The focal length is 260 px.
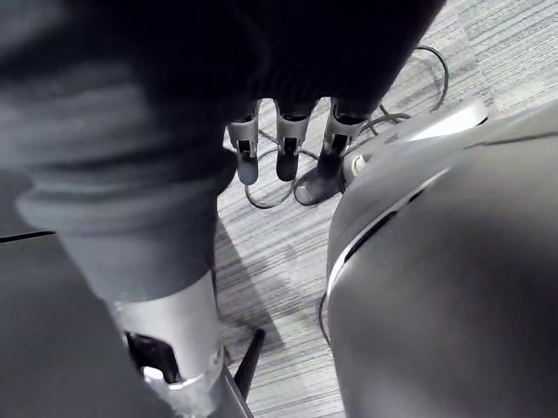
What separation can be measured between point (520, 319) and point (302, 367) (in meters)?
0.689

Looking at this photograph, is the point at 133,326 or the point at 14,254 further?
the point at 14,254

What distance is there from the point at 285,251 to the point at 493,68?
0.507 meters

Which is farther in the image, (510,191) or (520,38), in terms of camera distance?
(520,38)

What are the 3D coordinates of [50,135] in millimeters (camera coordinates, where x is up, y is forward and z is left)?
(12, 39, 32)

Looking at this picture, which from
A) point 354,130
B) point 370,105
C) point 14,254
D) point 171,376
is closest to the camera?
point 171,376

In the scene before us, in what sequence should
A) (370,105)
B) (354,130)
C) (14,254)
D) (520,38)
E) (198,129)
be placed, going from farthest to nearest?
(520,38) > (14,254) > (354,130) > (370,105) > (198,129)

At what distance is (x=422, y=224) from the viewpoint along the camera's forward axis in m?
0.084

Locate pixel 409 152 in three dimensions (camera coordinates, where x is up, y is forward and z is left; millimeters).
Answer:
(44, 174, -92)

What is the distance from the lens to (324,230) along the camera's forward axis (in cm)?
57.2

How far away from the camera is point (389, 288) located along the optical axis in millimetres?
78

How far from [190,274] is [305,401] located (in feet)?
2.448

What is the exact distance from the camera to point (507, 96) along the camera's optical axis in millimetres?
456

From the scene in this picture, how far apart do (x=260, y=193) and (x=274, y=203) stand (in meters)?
0.038

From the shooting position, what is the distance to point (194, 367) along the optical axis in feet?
0.242

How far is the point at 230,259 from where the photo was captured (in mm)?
635

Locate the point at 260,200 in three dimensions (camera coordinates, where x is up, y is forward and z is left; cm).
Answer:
(4.4, 59.2, 2.1)

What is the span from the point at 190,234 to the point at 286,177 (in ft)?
0.452

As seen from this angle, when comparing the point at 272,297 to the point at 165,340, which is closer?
the point at 165,340

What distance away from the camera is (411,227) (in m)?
0.087

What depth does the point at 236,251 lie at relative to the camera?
2.058 ft

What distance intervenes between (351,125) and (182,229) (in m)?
0.099

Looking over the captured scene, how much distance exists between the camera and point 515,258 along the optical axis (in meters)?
0.053
